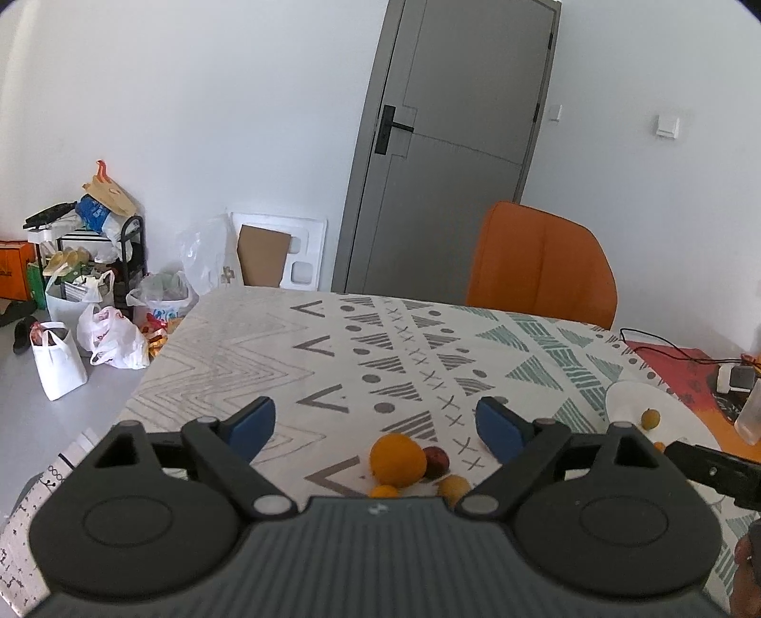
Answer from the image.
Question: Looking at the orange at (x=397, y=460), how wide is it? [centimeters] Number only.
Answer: 3.8

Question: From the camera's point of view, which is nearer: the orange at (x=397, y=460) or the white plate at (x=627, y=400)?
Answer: orange

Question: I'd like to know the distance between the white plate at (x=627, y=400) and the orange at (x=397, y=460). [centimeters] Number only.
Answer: 31.2

